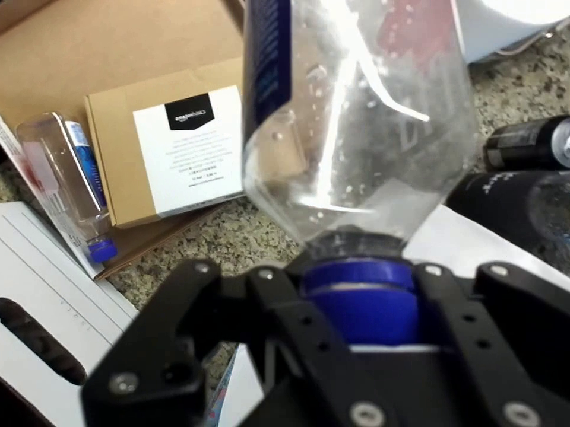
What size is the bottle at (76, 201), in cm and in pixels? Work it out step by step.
Actual size ≈ 18.1 cm
Endpoints: (43, 114), (100, 262)
Size in the image = √((100 − 43)² + (262 − 114)²) = 159 px
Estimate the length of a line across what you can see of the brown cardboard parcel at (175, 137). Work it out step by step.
Actual size ≈ 16.4 cm
Endpoints: (161, 76), (193, 209)
Size in the image = √((193 − 161)² + (209 − 76)²) = 137 px
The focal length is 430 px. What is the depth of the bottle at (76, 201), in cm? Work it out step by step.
Distance from the camera = focal length × actual size ÷ size in the image = 430 × 18.1 ÷ 159 = 48.9 cm
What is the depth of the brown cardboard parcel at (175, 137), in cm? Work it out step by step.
Distance from the camera = focal length × actual size ÷ size in the image = 430 × 16.4 ÷ 137 = 51.5 cm
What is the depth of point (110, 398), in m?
0.081
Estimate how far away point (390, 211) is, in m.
0.138
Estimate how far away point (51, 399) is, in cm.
32.9
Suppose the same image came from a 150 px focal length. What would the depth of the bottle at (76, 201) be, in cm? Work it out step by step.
Distance from the camera = focal length × actual size ÷ size in the image = 150 × 18.1 ÷ 159 = 17.1 cm
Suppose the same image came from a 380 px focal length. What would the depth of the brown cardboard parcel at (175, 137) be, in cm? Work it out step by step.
Distance from the camera = focal length × actual size ÷ size in the image = 380 × 16.4 ÷ 137 = 45.5 cm
